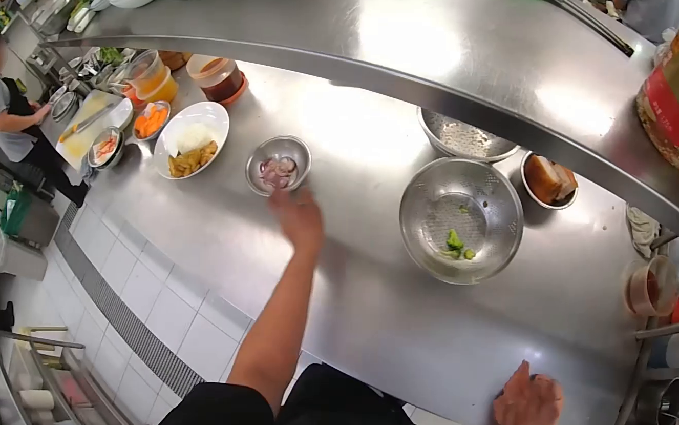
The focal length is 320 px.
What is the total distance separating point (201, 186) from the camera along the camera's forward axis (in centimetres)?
78.3

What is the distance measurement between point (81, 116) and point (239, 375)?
1.37 m

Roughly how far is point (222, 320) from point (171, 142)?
1.01 m

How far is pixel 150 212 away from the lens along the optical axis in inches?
33.33

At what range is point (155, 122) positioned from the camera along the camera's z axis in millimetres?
857

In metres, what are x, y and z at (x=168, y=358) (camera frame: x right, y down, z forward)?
(-0.984, 0.830, 1.460)

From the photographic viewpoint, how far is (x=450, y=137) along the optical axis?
0.68 m

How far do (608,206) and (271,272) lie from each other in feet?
2.94

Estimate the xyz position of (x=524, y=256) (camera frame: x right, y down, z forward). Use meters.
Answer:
(0.399, 0.096, 0.591)

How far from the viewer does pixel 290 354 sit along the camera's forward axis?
0.42m

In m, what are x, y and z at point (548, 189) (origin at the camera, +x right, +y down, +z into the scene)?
(0.464, -0.052, 0.588)

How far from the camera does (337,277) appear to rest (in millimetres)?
678

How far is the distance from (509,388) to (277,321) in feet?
1.55

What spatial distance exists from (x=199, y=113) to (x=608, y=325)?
1.18m

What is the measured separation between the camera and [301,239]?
1.710 ft

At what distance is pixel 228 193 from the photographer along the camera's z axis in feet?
2.51

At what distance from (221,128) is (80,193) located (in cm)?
217.4

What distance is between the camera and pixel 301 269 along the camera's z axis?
0.50 m
